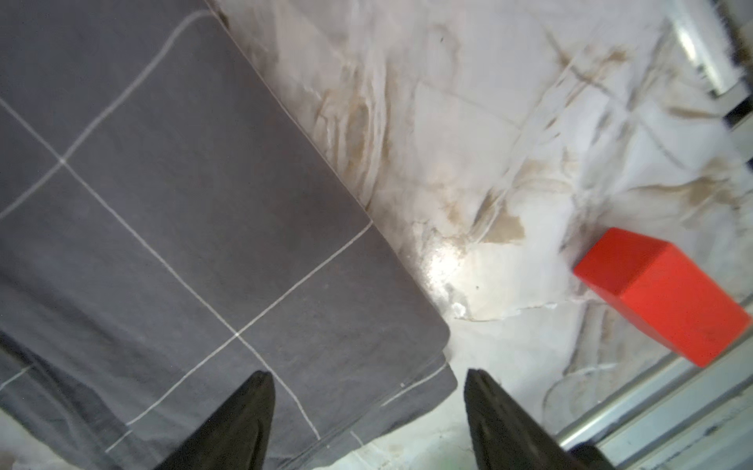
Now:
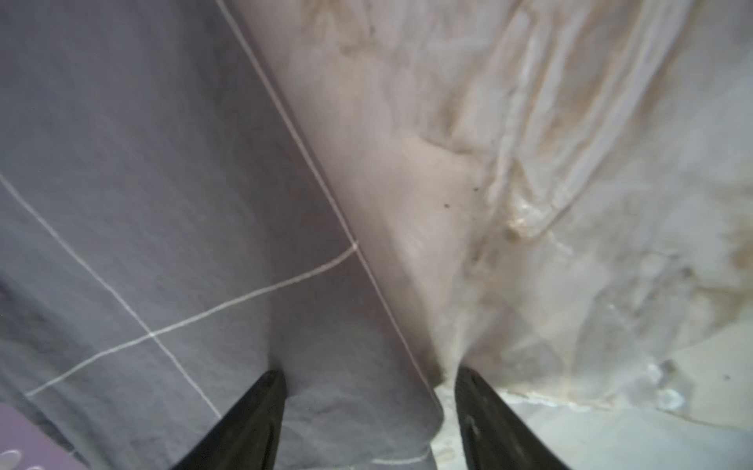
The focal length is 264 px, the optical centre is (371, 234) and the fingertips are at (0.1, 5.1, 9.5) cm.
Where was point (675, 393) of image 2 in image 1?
[460, 305]
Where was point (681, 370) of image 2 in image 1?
[456, 288]
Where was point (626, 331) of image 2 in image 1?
[421, 270]
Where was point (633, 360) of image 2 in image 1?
[432, 288]
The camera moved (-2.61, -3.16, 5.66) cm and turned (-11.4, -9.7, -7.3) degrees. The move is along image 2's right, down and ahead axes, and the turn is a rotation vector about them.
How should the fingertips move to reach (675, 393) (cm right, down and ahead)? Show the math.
Match in image 1: (460, 305)
Lens distortion: small
Corrected for the turn = (460, 305) rotated by (11.4, 9.7, 7.3) degrees = (502, 268)
Disparity in x = 502 − 675 = -173 px
Pixels from centre = 502 − 371 = 131 px
Depth = (focal length × move right − pixels from centre × move ahead) / disparity = (264 × (-2.61) − 131 × 5.66) / (-173) = (-689.04 − 741.46) / (-173) = -1430.5 / (-173) = 8.3 cm
Right of the camera ≈ 9.6 cm
Down from the camera ≈ 4.7 cm
Offset = (right, down, depth) − fingertips = (9.6, 4.7, 8.3) − (0.1, 5.1, 9.5) = (9.5, -0.4, -1.2) cm
If I closed now, would that point be between the fingertips? no
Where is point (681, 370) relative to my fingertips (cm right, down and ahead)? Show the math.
Match in image 1: (456, 288)
Lens distortion: small
Corrected for the turn = (456, 288) rotated by (11.4, 9.7, 7.3) degrees = (501, 250)
Disparity in x = 501 − 681 = -180 px
Pixels from centre = 501 − 371 = 130 px
Depth = (focal length × move right − pixels from centre × move ahead) / disparity = (264 × (-2.61) − 130 × 5.66) / (-180) = (-689.04 − 735.8) / (-180) = -1424.84 / (-180) = 7.9 cm
Right of the camera ≈ 9.3 cm
Down from the camera ≈ 3.8 cm
Offset = (right, down, depth) − fingertips = (9.3, 3.8, 7.9) − (0.1, 5.1, 9.5) = (9.2, -1.3, -1.6) cm
If I closed now, would that point be between the fingertips? no
